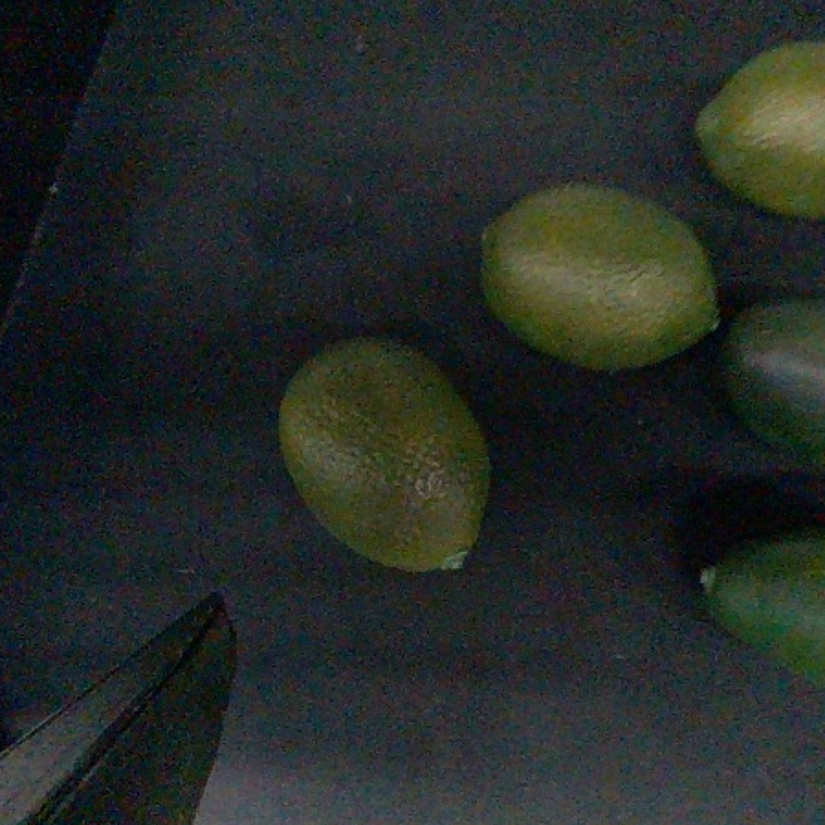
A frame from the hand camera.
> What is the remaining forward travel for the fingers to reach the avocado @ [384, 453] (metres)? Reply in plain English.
Looking down the gripper's axis, the fingertips are behind the avocado @ [384, 453] by 0.119 m.
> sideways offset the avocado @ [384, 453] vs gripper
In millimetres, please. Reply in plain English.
With respect to the gripper tips, the lateral displacement of the avocado @ [384, 453] is 31 mm left.
